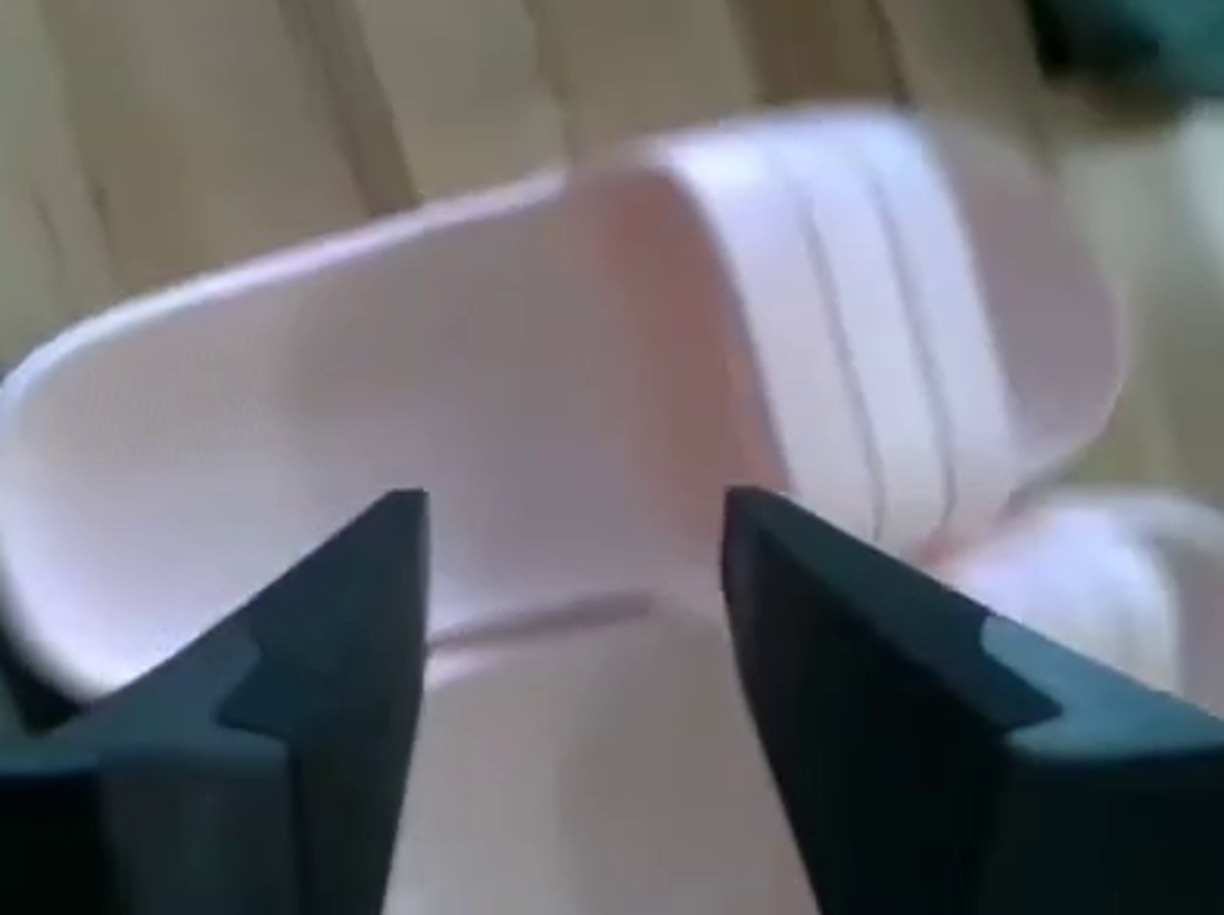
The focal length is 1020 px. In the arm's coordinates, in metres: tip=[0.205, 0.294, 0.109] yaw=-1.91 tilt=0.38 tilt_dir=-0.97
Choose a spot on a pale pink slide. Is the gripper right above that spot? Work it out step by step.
Pale pink slide: pixel (789, 306)
Where the gripper would land: (415, 417)
Error right in the picture ≈ 0.070 m
Error up in the picture ≈ 0.025 m
Picture right, in the arm's axes = (cos(yaw), sin(yaw)) = (cos(-1.91), sin(-1.91)) = (-0.333, -0.943)
Picture up, in the arm's axes = (-sin(yaw), cos(yaw)) = (0.943, -0.333)
Move = error right × picture right + error up × picture up = 0.070 × (-0.333, -0.943) + 0.025 × (0.943, -0.333) = (0.000, -0.074) m
Goal = tip + move = (0.205, 0.294) + (0.000, -0.074) = (0.205, 0.220) m
Length of the move = √(0.000² + (-0.074)²) = 0.074 m
Lined up (within 0.02 m)? 0.074 ≥ 0.02, so no
